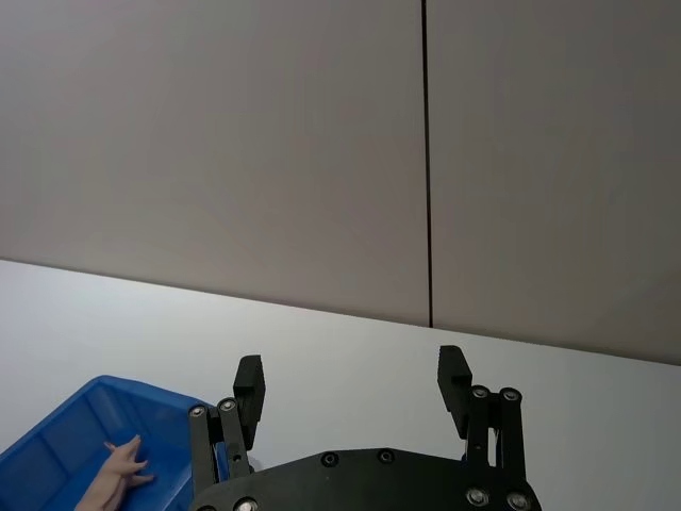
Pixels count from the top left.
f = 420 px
Calculate the distance from the surface at x=221, y=291 to the box at x=59, y=421. Answer in centimeters. Tell me briefly.
About 31.7 cm, straight-line.
distance the surface at x=408, y=375 and the surface at x=500, y=429
Answer in centimeters. Tell me briefly.
That's roughly 34.4 cm.
The surface at x=500, y=429 and the surface at x=221, y=291: how much farther off is the second one? Answer in centimeters. Tell me briefly.
53.9 cm.
i need the depth for the box at x=59, y=421
Answer in centimeters. Tell me briefly.
The depth is 38.7 cm.
